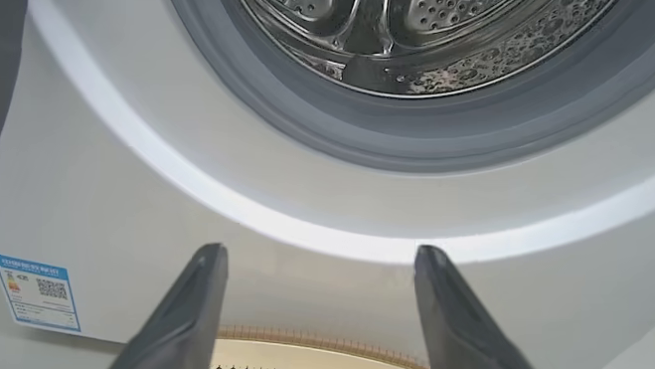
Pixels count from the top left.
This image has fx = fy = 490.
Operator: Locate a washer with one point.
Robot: (x=380, y=239)
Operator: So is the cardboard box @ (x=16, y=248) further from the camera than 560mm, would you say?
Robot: not in this picture
